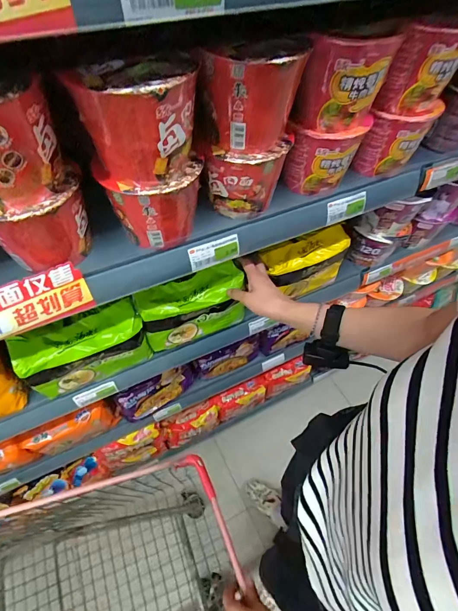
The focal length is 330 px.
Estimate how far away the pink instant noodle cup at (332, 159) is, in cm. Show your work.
Edges: (287, 126), (371, 126)
Physical size ≈ 13.1 cm
Size in the image = 371 − 287 = 84 px
Distance from the camera = focal length × physical size / size in the image = 330 × 13.1 / 84 = 51.5 cm
